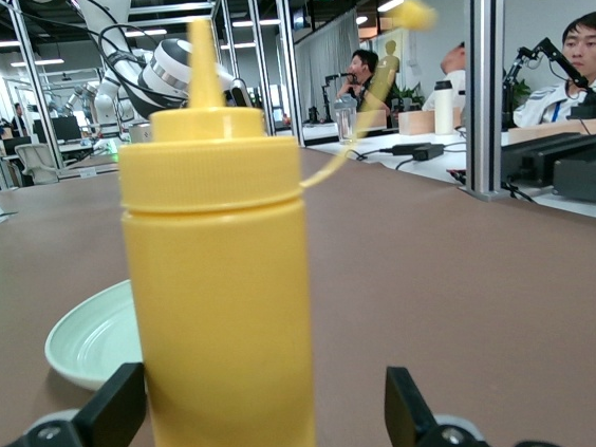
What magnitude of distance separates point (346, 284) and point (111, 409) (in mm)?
298

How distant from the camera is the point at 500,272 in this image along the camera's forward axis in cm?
38.8

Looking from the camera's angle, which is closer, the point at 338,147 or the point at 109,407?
the point at 109,407

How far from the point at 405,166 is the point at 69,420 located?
0.992 m

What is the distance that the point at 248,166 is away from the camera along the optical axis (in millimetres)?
111

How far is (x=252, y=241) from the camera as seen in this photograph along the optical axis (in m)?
0.114

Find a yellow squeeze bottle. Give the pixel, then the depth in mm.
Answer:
(220, 290), 115 mm

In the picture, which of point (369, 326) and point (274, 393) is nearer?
point (274, 393)

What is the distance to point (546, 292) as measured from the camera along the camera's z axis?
1.125ft

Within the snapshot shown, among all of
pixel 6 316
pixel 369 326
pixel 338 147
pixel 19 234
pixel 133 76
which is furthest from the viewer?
pixel 338 147

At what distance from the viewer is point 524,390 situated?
0.775 feet

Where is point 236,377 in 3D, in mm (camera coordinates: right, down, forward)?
(-19, 46, 122)

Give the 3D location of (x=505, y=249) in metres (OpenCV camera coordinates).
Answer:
(0.224, 0.029, 0.440)

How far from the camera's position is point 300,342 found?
0.437 ft

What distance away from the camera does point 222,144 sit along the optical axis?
4.26 inches

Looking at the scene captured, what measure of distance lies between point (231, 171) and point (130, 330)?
0.288m

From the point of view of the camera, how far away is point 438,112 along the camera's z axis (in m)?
1.638

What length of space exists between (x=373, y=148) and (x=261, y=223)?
4.470 ft
